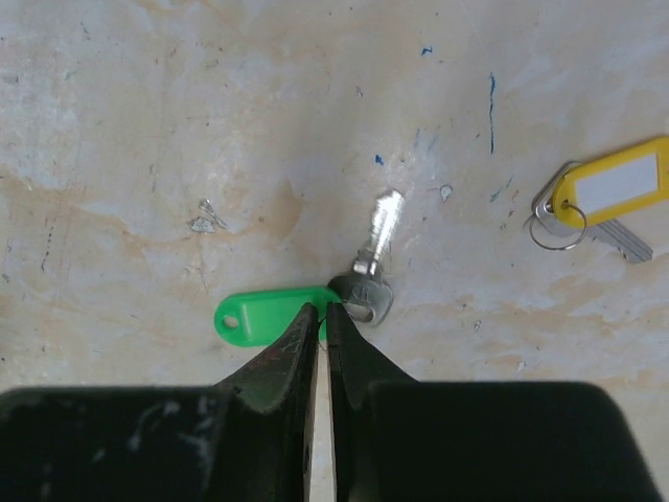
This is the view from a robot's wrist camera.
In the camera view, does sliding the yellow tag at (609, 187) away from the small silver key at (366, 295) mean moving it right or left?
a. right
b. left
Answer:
a.
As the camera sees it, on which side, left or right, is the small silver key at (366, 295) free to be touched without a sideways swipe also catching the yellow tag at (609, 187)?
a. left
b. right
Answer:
a.
